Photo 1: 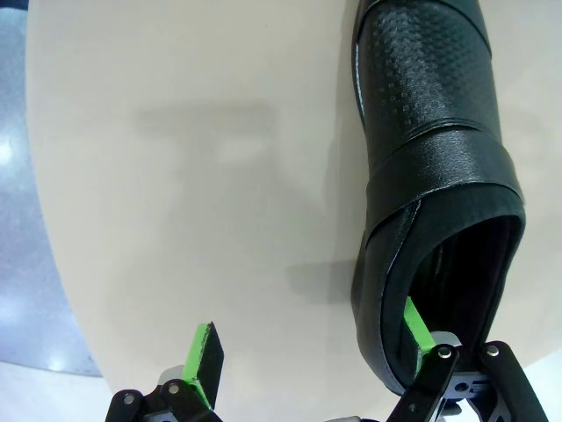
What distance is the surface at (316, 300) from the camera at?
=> It's about 8.5 in away.
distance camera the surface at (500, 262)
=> That's 4.7 in.
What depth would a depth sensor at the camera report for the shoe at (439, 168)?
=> The depth is 4.3 in.
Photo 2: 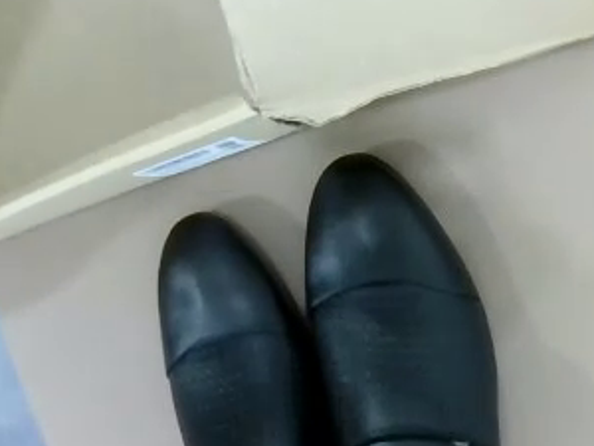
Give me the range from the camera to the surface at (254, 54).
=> Looks like 10.6 in.
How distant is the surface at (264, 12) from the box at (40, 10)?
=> Estimated: 8.1 in.
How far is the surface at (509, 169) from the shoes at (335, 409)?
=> Somewhere around 6.1 in.
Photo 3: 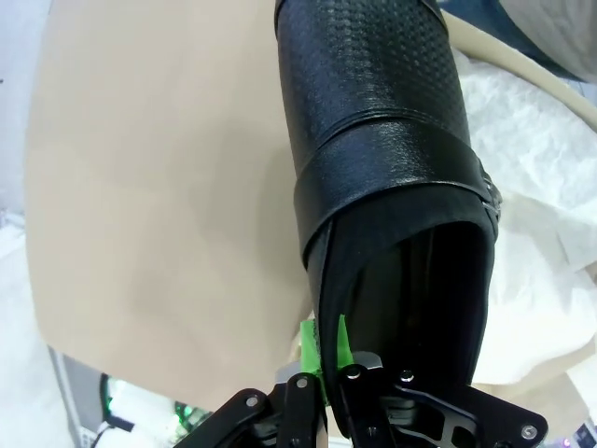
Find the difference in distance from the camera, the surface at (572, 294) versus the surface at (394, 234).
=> By about 7.3 in.
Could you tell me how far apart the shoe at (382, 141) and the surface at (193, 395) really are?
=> It's about 20.6 in.
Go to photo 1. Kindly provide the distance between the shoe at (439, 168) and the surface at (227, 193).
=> It's about 4.7 in.
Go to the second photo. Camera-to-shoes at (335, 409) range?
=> The camera is 13.5 in from the shoes at (335, 409).
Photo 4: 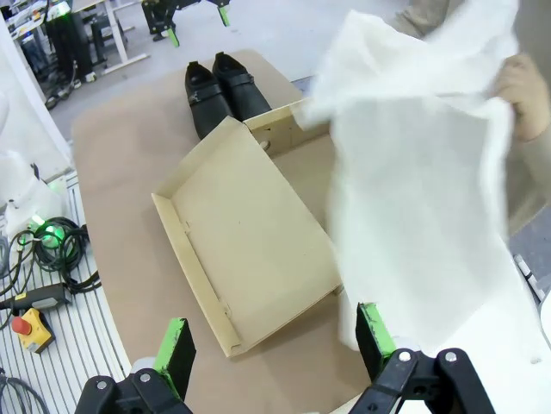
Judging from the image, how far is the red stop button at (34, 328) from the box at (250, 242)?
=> roughly 21.6 in
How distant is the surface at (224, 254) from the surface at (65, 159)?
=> Looks like 70.4 in.
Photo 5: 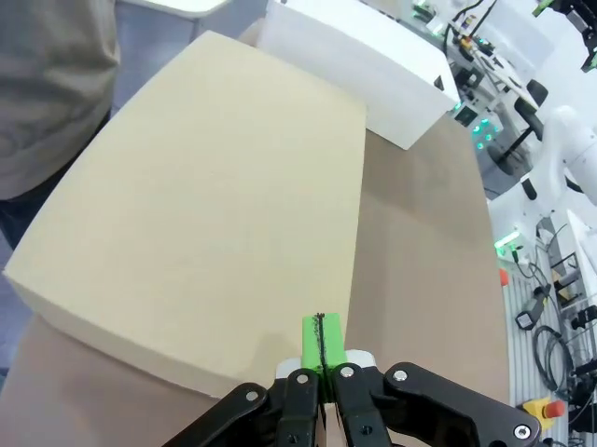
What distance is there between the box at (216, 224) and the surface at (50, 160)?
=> That's roughly 14.1 in.
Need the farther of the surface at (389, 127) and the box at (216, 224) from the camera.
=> The surface at (389, 127), it's more distant.
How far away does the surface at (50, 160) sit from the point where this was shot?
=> Estimated at 15.3 in.
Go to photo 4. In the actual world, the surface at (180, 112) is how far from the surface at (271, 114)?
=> Just about 11.9 in.
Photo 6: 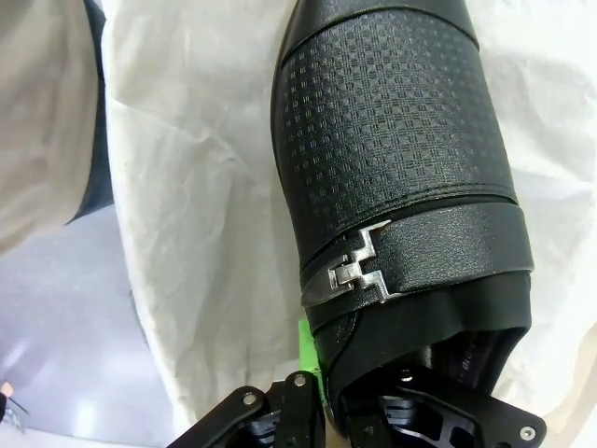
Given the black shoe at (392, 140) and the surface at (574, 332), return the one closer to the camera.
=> The black shoe at (392, 140), it seems.
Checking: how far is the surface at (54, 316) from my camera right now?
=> Somewhere near 48.1 in.
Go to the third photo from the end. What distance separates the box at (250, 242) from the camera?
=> The camera is 19.2 in from the box at (250, 242).
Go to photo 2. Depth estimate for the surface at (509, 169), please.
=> Roughly 14.6 in from the viewpoint.
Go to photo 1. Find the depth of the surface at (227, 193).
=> It's about 7.3 in away.
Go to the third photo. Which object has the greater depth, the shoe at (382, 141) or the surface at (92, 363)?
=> My answer is the surface at (92, 363).
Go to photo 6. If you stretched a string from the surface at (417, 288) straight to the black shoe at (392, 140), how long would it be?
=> 1.7 in
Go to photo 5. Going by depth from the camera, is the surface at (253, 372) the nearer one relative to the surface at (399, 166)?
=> Yes.
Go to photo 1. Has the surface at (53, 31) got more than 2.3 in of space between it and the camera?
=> Yes.
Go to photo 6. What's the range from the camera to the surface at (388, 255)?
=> The surface at (388, 255) sits about 3.7 in away.
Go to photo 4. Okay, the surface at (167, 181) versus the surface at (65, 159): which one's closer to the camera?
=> That would be the surface at (167, 181).
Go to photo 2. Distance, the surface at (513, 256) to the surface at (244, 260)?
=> ~5.7 in
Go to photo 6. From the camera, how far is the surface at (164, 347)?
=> Depth: 4.8 in.
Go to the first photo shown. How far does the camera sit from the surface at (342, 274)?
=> Somewhere near 8.3 in.
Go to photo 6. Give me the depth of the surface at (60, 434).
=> Approximately 59.5 in.
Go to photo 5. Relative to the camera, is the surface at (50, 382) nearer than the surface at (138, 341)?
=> No.
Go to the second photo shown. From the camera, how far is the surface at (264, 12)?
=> About 10.8 in from the camera.
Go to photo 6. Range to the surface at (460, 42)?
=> 4.1 in or so.
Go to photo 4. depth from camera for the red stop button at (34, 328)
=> Somewhere near 20.4 in.
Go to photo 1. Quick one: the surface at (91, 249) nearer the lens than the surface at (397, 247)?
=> No.
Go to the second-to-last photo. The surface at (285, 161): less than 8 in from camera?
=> No.
